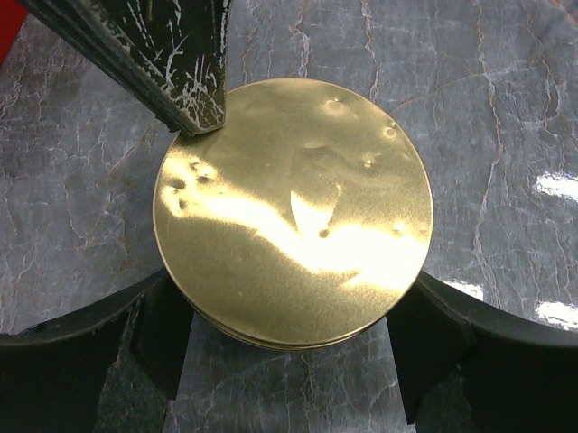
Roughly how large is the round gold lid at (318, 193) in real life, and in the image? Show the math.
True span ≈ 8.0 cm
Endpoints: (191, 301), (398, 126)
Span in pixels = √((398 - 191)² + (301 - 126)²) = 271 px
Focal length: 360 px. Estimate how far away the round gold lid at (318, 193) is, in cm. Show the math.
Depth = focal length × true span / span in pixels = 360 × 8.0 / 271 = 10.6 cm
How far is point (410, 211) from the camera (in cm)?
10.2
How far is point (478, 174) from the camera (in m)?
0.183
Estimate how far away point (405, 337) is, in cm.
11.3
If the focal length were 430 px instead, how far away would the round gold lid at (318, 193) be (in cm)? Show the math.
Depth = focal length × true span / span in pixels = 430 × 8.0 / 271 = 12.7 cm
